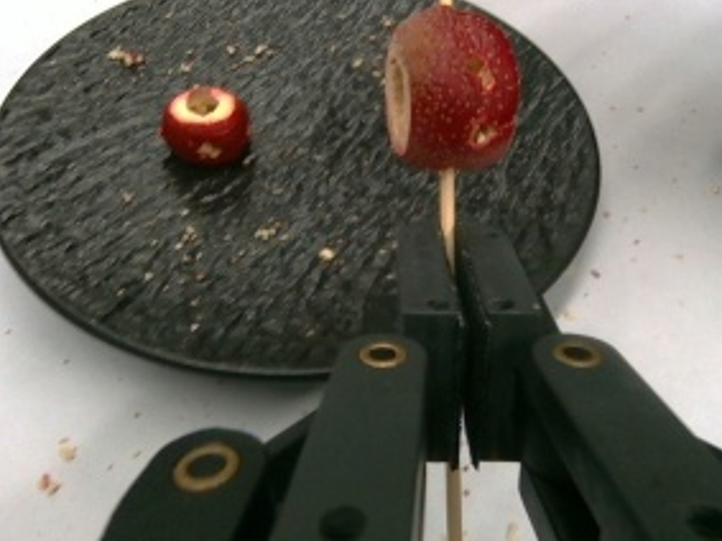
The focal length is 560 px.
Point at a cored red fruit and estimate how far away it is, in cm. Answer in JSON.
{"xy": [452, 62], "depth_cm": 8.1}
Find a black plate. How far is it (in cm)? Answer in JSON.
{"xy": [162, 248], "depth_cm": 16.7}
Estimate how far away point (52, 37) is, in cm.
25.3
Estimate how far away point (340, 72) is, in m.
0.237
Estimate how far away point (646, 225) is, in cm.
20.8
